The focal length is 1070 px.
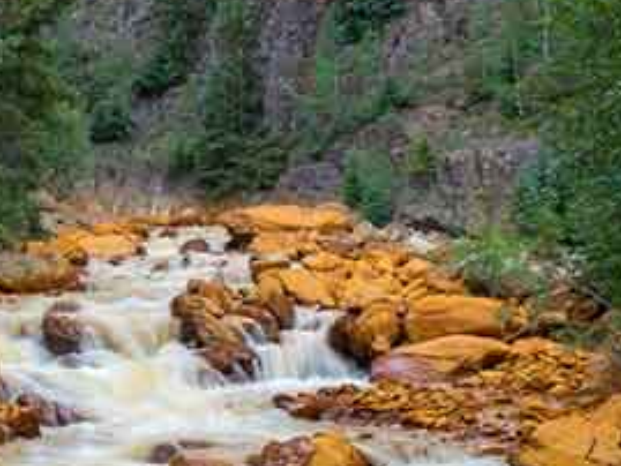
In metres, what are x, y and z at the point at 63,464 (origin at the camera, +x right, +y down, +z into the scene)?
(-2.12, 1.99, 8.99)

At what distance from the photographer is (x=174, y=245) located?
23.5 m

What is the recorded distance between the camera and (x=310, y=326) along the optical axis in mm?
15308

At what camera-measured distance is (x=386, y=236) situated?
78.7 ft

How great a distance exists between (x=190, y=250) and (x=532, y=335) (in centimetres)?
981

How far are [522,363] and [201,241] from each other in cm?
1177

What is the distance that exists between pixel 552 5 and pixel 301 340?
6994 millimetres

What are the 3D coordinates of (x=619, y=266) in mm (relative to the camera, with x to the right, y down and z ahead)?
(3201, 354, 11067)

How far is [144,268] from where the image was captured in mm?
20165

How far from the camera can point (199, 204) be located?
125ft

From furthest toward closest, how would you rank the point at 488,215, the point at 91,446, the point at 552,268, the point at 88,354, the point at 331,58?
the point at 331,58 → the point at 488,215 → the point at 552,268 → the point at 88,354 → the point at 91,446

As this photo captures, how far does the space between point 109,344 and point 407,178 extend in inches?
723

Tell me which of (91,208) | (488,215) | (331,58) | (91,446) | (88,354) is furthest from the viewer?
(331,58)

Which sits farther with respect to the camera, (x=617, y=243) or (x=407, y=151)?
(x=407, y=151)

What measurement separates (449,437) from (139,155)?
33.7 m

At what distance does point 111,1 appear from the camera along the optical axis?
55.6m

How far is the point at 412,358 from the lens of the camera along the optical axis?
13306 mm

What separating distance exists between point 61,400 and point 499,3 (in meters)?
27.9

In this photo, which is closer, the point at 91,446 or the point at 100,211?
the point at 91,446

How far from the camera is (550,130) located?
16.7 metres

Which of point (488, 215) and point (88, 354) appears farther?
point (488, 215)

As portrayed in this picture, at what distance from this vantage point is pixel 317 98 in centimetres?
3745

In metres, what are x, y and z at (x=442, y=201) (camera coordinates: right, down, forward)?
(3.52, -0.81, 28.75)
